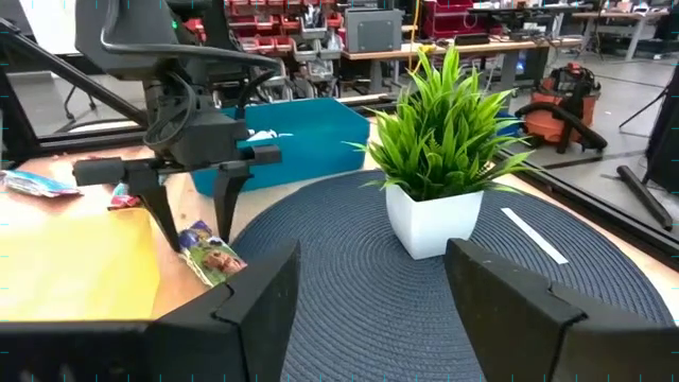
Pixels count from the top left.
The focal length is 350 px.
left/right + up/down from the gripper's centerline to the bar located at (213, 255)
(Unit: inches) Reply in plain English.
4.9 in to the left and 4.1 in down, then it's aligned.

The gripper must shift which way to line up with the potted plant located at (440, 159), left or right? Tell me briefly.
Hmm, right.

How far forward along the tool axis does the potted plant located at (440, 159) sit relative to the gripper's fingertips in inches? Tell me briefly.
6.1 in or so.

